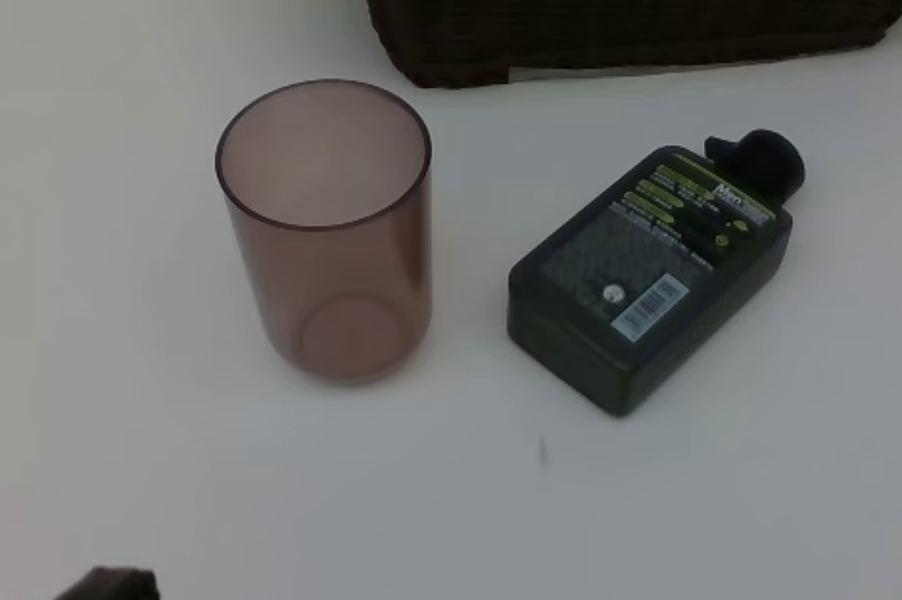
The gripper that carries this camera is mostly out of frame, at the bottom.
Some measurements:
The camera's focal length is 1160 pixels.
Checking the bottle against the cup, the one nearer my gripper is the cup.
